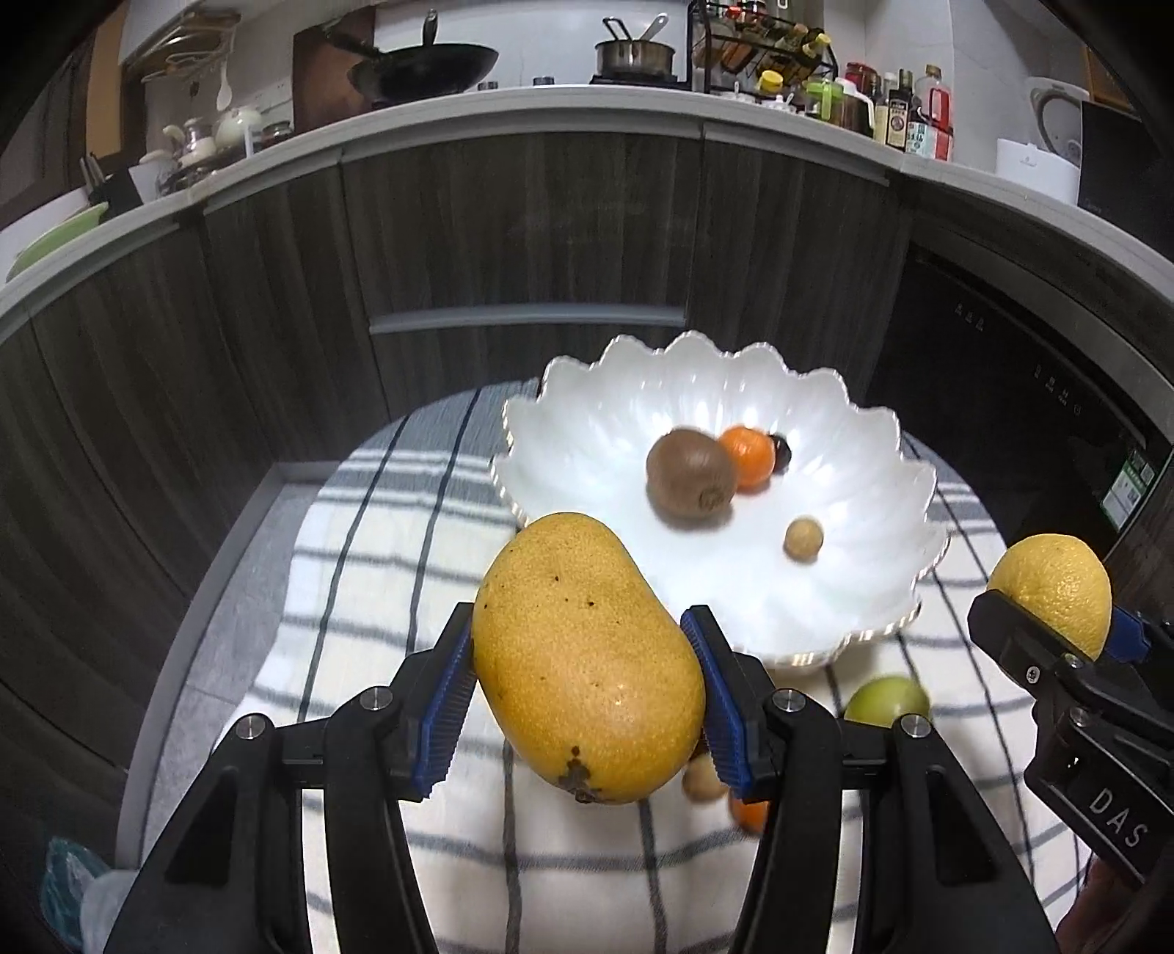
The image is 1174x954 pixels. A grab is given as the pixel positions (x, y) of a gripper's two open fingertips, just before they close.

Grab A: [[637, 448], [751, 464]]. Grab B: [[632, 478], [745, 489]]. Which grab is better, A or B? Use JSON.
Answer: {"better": "B", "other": "slips"}

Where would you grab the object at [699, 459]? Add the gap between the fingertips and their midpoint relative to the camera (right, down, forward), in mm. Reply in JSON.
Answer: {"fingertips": [[628, 473], [751, 497]], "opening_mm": 82, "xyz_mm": [70, -10, 287]}

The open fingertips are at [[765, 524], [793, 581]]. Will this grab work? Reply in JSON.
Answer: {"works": false, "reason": "slips"}

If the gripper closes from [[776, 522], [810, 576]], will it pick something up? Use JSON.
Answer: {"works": true}

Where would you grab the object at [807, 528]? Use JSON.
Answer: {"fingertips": [[790, 514], [795, 580]]}

